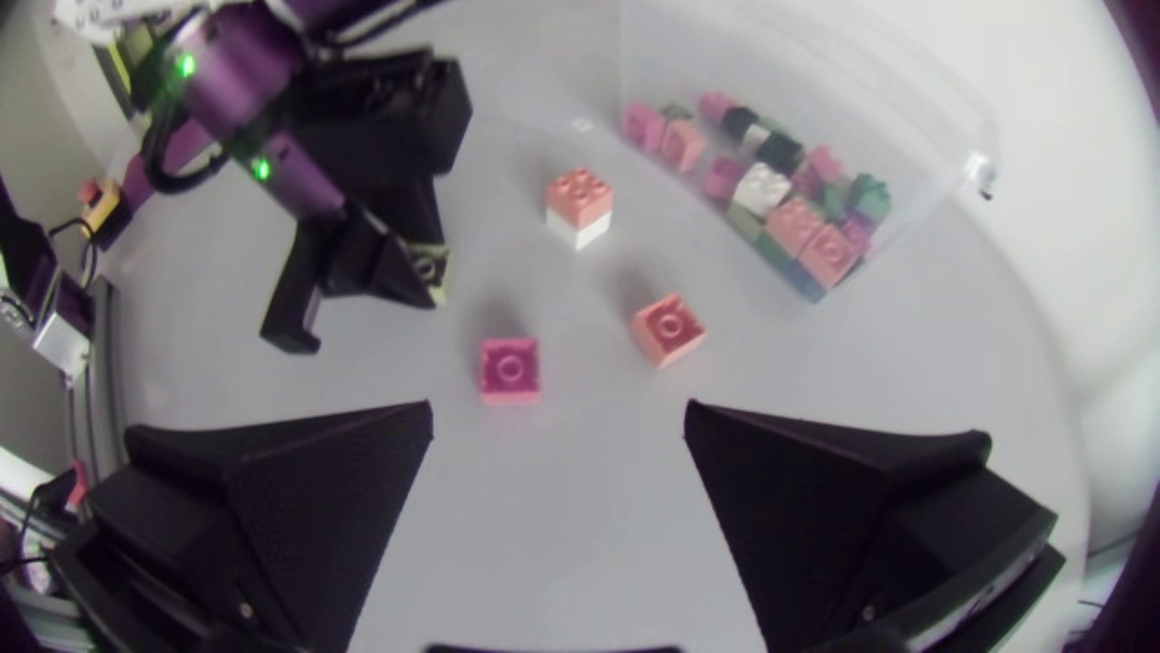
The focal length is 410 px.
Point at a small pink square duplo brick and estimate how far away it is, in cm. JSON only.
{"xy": [510, 369], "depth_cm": 21.9}
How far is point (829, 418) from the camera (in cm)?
22.3
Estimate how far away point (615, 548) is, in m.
0.187
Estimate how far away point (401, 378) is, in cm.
23.1
